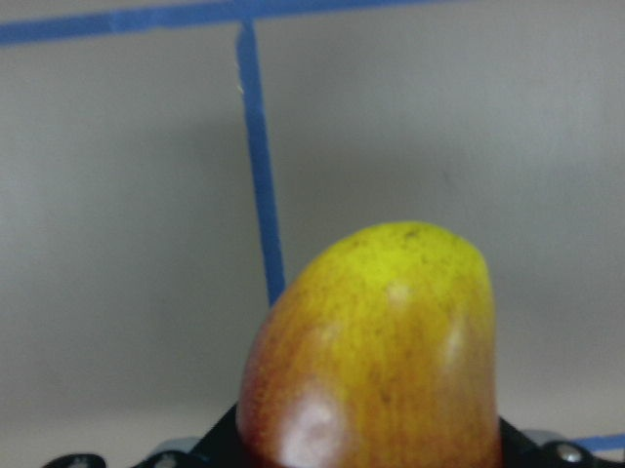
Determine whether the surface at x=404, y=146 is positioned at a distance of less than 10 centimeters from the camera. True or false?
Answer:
False.
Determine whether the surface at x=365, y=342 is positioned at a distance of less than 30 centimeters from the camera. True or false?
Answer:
True.
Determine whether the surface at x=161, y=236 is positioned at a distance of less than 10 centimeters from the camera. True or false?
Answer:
False.
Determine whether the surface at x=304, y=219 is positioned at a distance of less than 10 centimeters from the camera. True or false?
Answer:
False.
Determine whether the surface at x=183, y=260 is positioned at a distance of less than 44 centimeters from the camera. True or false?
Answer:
True.
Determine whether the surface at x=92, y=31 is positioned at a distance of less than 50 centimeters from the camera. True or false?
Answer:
True.
